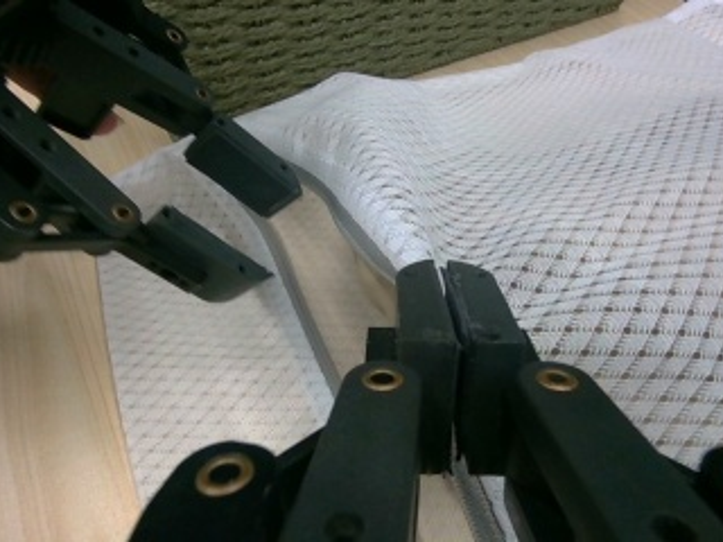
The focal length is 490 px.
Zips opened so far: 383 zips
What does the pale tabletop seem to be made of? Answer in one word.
Wood
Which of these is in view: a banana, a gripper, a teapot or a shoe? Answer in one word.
Gripper
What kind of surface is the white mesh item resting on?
It is resting on a light surface with a wood grain.
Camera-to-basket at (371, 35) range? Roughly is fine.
Around 30 cm
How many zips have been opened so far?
383 zips
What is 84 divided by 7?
It's 12
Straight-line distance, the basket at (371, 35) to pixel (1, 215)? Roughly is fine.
Around 24 cm
